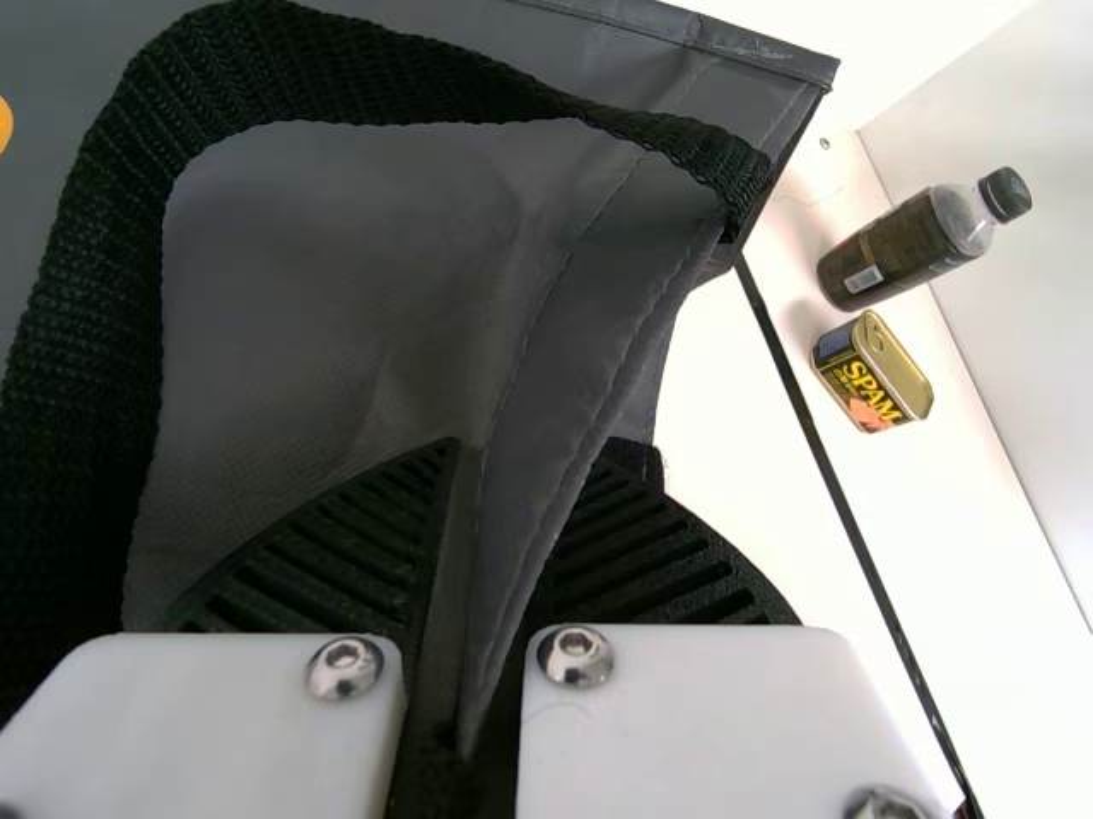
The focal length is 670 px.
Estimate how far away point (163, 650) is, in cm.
7.1
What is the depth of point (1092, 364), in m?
0.61
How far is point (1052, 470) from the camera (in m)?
0.66
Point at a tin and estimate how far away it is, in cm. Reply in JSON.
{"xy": [863, 365], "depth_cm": 52.3}
